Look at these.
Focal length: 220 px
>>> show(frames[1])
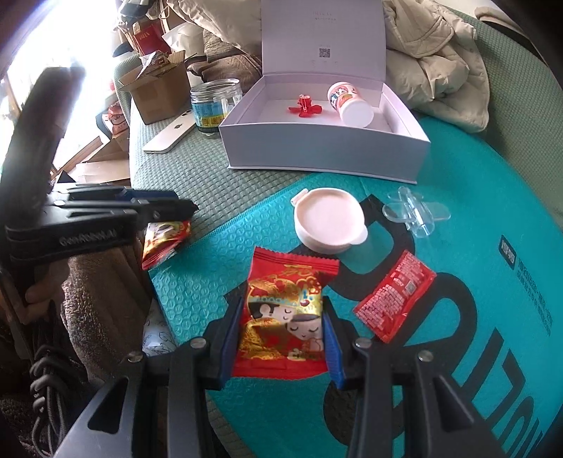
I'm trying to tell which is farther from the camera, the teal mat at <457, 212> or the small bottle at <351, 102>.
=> The small bottle is deeper.
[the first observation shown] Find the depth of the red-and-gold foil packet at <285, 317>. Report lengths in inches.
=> I'd say 4.0 inches.
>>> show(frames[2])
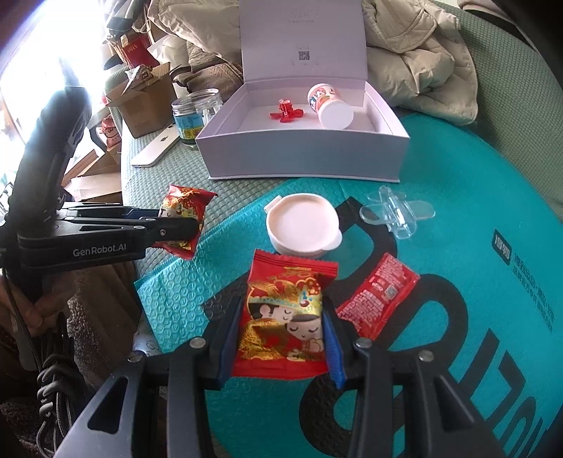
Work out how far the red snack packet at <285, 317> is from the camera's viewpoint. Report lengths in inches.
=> Looks like 3.9 inches.
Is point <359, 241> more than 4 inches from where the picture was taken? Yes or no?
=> Yes.
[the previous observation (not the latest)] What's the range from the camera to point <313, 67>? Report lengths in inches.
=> The camera is 11.2 inches from point <313, 67>.
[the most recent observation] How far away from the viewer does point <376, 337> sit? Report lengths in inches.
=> Roughly 5.2 inches.
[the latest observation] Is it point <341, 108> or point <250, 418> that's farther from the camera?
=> That's point <341, 108>.
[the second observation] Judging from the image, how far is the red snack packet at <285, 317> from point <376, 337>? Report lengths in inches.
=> The distance is about 3.1 inches.
